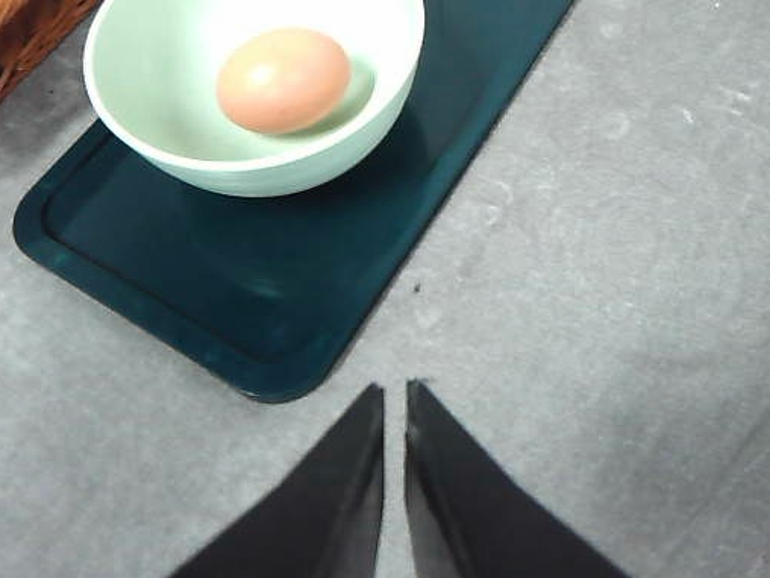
Query: Need depth of the tray at [350, 257] from the camera. (in centimeters)
Result: The tray at [350, 257] sits about 29 cm away.
Query: Need depth of the green bowl at [185, 137] from the camera. (in centimeters)
Result: The green bowl at [185, 137] sits about 30 cm away.
Query: Need depth of the tan egg at [282, 78] from the camera. (in centimeters)
Result: The tan egg at [282, 78] sits about 29 cm away.
Query: how wide would u say the tan egg at [282, 78] is
(in centimeters)
Result: My estimate is 6 cm.
